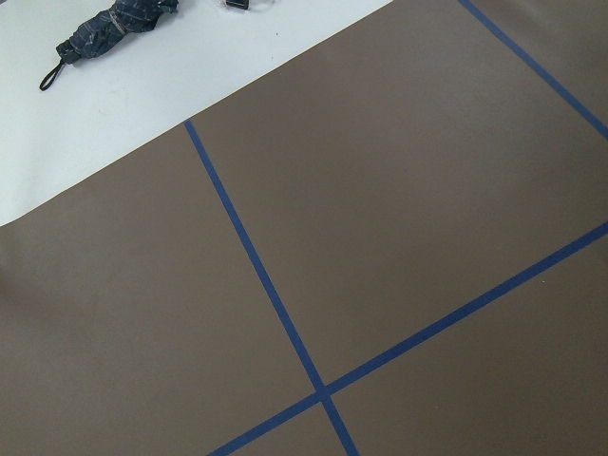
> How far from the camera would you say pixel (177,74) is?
Approximately 0.790 m
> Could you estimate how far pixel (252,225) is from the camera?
Approximately 0.525 m
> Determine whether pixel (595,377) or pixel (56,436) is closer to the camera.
Pixel (595,377)
